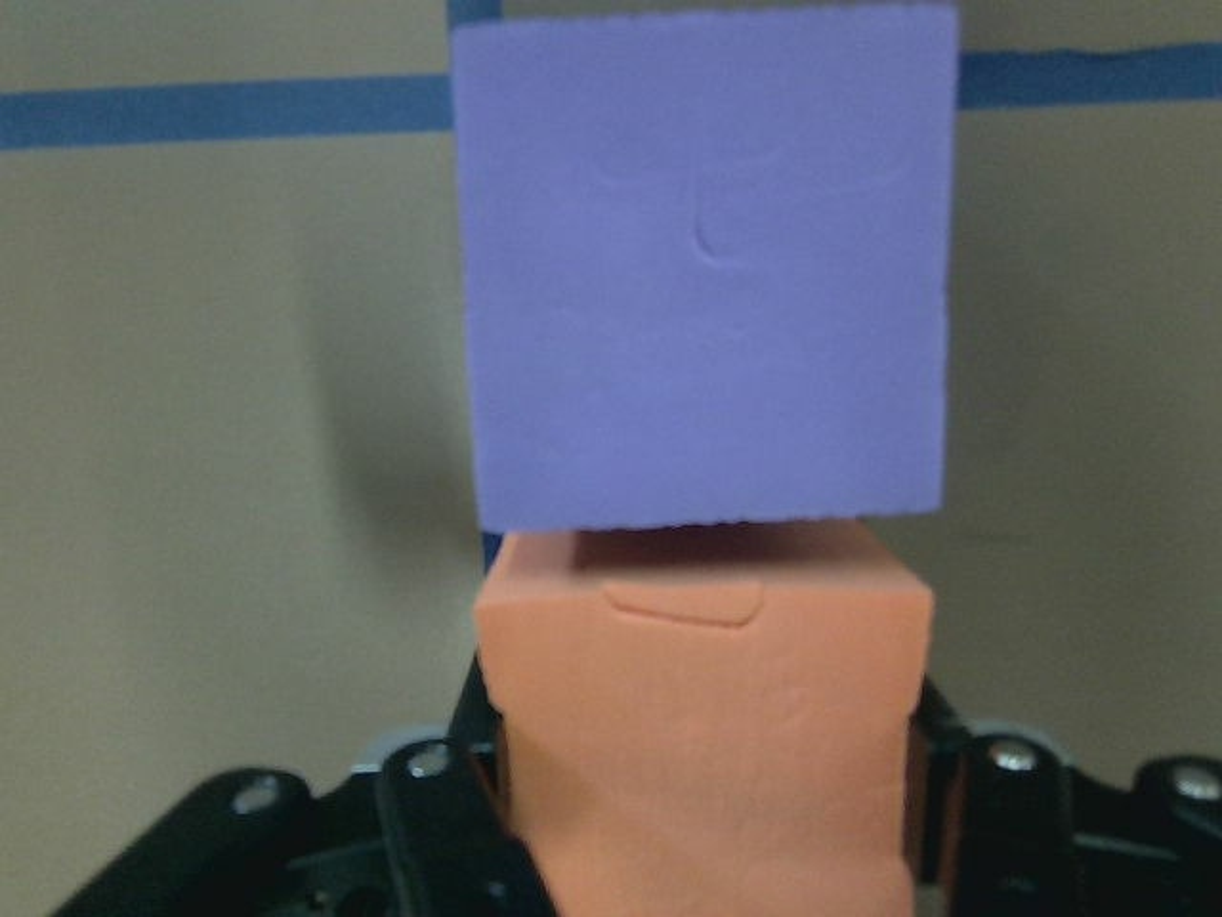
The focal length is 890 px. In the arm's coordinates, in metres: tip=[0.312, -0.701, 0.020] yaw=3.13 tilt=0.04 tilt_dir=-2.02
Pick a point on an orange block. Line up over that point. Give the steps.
Orange block: at (703, 707)
Where the gripper would land: (691, 672)
Error right in the picture ≈ 0.000 m
Error up in the picture ≈ 0.011 m (measured in the arm's xy plane; from this camera angle, the point appears below the landing spot)
Picture right, in the arm's axes = (cos(yaw), sin(yaw)) = (cos(3.13), sin(3.13)) = (-1.000, 0.012)
Picture up, in the arm's axes = (-sin(yaw), cos(yaw)) = (-0.012, -1.000)
Move = error right × picture right + error up × picture up = 0.000 × (-1.000, 0.012) + 0.011 × (-0.012, -1.000) = (0.000, -0.011) m
Target = tip + move = (0.312, -0.701) + (0.000, -0.011) = (0.312, -0.712) m
Length of the move = √(0.000² + (-0.011)²) = 0.011 m
Lined up before moving (within 0.02 m)? 0.011 < 0.02, so yes
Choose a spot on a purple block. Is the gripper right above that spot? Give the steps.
Purple block: at (707, 268)
Where the gripper would land: (691, 672)
Error right in the picture ≈ 0.000 m
Error up in the picture ≈ 0.069 m
Picture right, in the arm's axes = (cos(yaw), sin(yaw)) = (cos(3.13), sin(3.13)) = (-1.000, 0.012)
Picture up, in the arm's axes = (-sin(yaw), cos(yaw)) = (-0.012, -1.000)
Move = error right × picture right + error up × picture up = 0.000 × (-1.000, 0.012) + 0.069 × (-0.012, -1.000) = (-0.001, -0.069) m
Target = tip + move = (0.312, -0.701) + (-0.001, -0.069) = (0.311, -0.770) m
Length of the move = √((-0.001)² + (-0.069)²) = 0.069 m
Lined up (within 0.02 m)? 0.069 ≥ 0.02, so no
